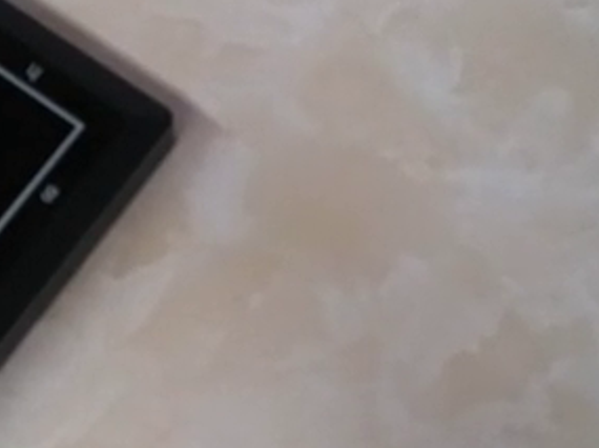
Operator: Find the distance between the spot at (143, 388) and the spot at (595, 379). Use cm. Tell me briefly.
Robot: Straight line: 10.0 centimeters.
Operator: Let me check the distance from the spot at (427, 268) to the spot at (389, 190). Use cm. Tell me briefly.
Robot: My estimate is 2.0 centimeters.
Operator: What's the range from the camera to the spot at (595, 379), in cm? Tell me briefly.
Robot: It's about 23.6 centimeters away.
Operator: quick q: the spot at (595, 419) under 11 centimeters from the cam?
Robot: no
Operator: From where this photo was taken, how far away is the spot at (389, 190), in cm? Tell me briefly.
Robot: The spot at (389, 190) sits about 24.4 centimeters away.
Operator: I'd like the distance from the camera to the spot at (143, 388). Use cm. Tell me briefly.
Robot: Its depth is about 22.3 centimeters.
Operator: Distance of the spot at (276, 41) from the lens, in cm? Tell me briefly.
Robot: The depth is 25.1 centimeters.
